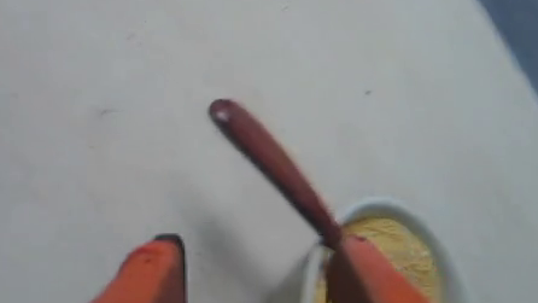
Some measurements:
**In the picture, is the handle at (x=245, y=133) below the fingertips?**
No

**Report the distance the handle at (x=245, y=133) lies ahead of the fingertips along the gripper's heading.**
Around 0.104 metres

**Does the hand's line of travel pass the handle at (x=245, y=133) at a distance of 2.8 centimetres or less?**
Yes

